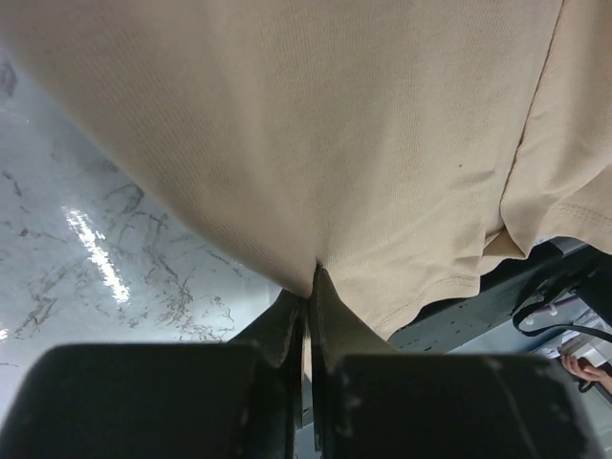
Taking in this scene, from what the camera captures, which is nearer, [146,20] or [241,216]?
[146,20]

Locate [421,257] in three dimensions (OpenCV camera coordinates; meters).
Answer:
(0.053, 0.013, 0.182)

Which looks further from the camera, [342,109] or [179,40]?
[342,109]

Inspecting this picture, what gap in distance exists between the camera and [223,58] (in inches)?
3.03

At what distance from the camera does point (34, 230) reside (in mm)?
83

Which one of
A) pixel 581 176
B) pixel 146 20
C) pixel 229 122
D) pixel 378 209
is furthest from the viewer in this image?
pixel 581 176

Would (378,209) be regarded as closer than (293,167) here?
No

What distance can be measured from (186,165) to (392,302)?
145mm

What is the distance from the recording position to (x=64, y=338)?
113 mm

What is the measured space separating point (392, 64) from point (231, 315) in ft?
0.346

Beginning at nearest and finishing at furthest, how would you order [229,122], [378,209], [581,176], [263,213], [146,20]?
[146,20] < [229,122] < [263,213] < [378,209] < [581,176]

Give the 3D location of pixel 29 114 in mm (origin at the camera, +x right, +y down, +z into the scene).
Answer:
(-51, -21, 67)

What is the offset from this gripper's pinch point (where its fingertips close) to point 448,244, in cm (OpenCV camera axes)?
(7.0, -1.2, 3.7)

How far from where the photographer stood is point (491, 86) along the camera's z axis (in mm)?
121

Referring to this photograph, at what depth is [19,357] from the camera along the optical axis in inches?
4.32

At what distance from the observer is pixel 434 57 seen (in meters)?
0.102

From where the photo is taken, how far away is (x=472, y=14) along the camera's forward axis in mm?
98

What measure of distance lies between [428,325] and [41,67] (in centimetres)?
27.4

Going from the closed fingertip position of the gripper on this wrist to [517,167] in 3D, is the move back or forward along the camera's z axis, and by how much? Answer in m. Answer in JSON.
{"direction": "forward", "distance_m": 0.020}

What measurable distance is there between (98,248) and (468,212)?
5.92 inches

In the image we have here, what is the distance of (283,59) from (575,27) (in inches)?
4.01

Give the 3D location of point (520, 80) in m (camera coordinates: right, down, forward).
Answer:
(0.071, -0.051, 0.126)

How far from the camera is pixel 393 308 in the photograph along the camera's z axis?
0.680ft

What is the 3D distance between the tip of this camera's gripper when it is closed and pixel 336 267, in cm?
1.3

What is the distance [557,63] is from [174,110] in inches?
5.15

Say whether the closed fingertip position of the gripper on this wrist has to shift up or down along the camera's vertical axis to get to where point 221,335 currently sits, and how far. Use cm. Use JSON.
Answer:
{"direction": "down", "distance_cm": 2.4}

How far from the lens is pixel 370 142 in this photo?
0.113 m
